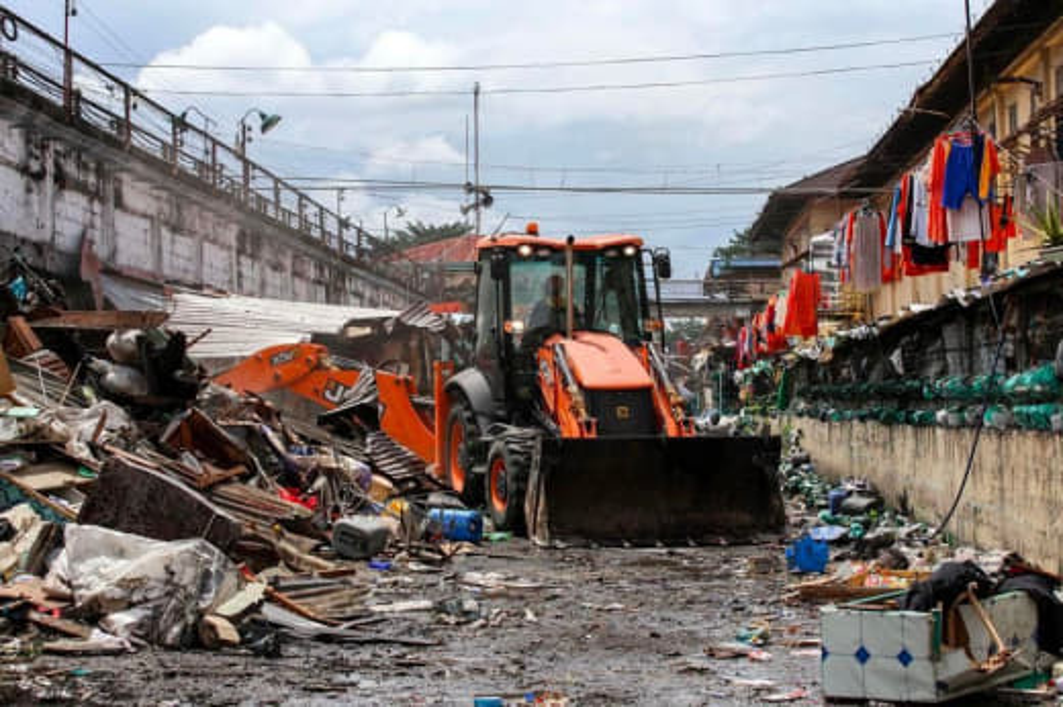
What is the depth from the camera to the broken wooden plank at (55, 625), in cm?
645.3
